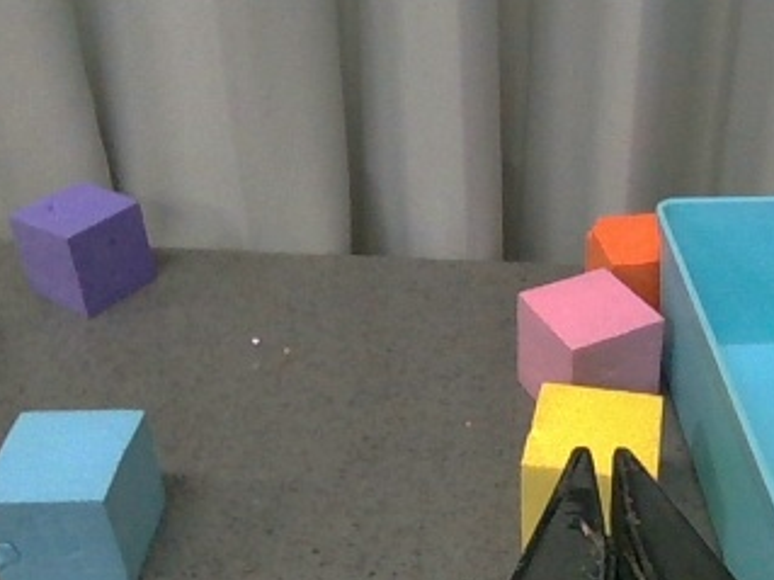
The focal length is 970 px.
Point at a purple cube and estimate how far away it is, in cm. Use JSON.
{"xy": [83, 239], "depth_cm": 62.3}
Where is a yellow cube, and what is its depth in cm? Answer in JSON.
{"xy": [600, 421], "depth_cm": 45.0}
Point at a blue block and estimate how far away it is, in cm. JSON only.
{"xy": [71, 493], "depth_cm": 40.8}
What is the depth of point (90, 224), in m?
0.63
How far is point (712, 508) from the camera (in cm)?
46.9
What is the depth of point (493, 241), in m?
0.72
